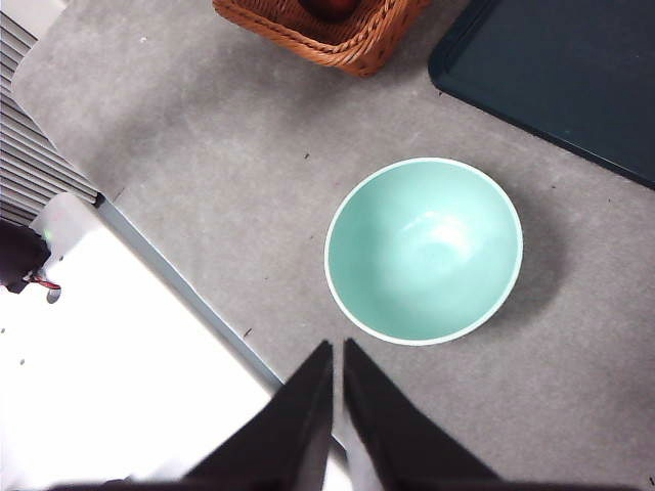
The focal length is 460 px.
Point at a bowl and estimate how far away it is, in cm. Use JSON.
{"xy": [425, 251], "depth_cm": 33.3}
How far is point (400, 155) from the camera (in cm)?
36.9
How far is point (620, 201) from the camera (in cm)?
29.8
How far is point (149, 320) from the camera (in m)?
0.409
